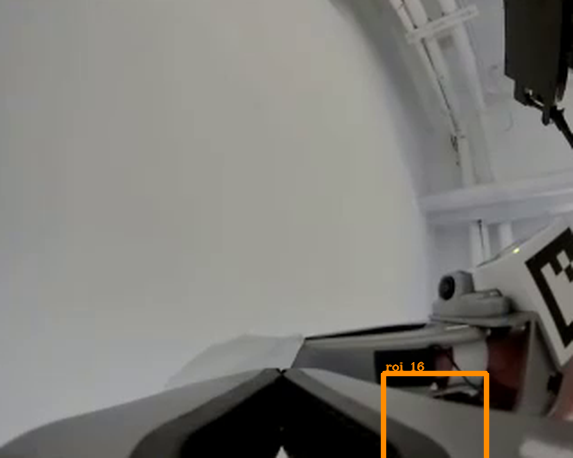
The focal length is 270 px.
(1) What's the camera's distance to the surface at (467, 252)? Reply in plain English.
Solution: About 175 cm.
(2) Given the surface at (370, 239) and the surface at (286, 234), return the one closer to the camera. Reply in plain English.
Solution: The surface at (286, 234), it seems.
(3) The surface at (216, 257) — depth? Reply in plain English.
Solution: Roughly 54 cm.
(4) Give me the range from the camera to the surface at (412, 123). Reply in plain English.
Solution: Close to 189 cm.
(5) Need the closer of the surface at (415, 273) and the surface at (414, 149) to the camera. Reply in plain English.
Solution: Should be the surface at (415, 273).
